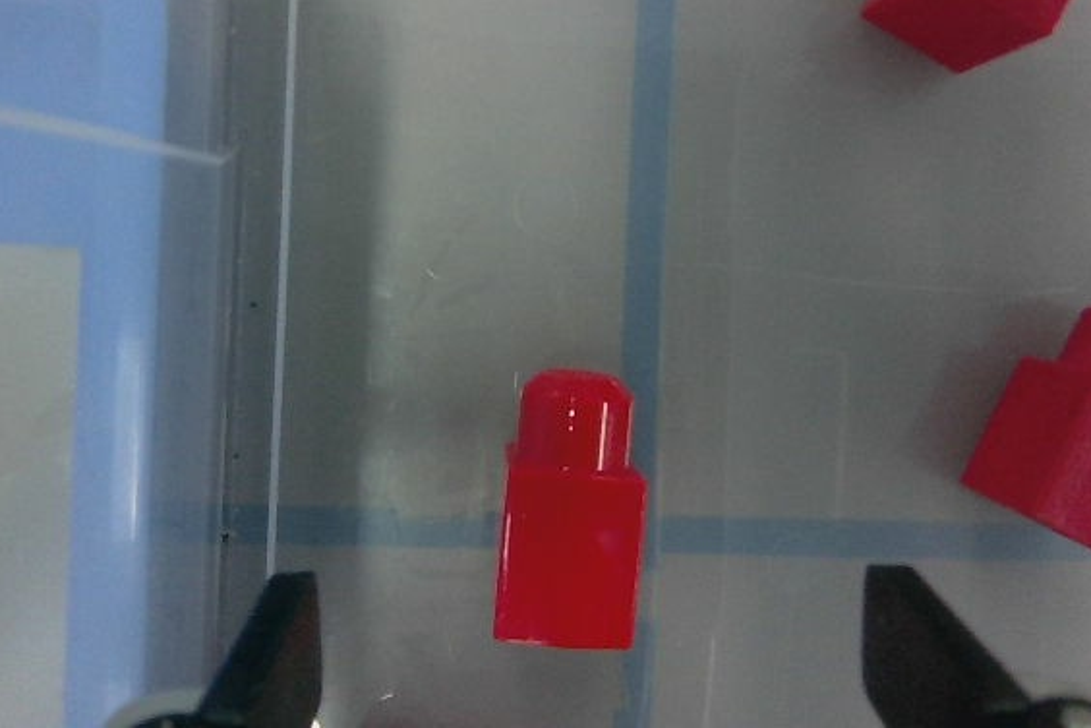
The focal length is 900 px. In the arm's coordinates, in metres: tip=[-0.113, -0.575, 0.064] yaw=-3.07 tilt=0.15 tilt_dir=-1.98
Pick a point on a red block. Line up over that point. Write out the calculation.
Red block: at (569, 521)
Going straight down, the gripper lands at: (565, 539)
Offset right in the image ≈ 0.001 m
Offset up in the image ≈ 0.003 m
Image right, in the arm's axes = (cos(yaw), sin(yaw)) = (cos(-3.07), sin(-3.07)) = (-0.997, -0.072)
Image up, in the arm's axes = (-sin(yaw), cos(yaw)) = (0.072, -0.997)
Move = offset right * image right + offset up * image up = 0.001 * (-0.997, -0.072) + 0.003 * (0.072, -0.997) = (-0.001, -0.003) m
Goal = tip + move = (-0.113, -0.575) + (-0.001, -0.003) = (-0.114, -0.578) m
Distance to move = sqrt((-0.001)^2 + (-0.003)^2) = 0.003 m
Already lined up (within 0.02 m)? 0.003 < 0.02, so yes
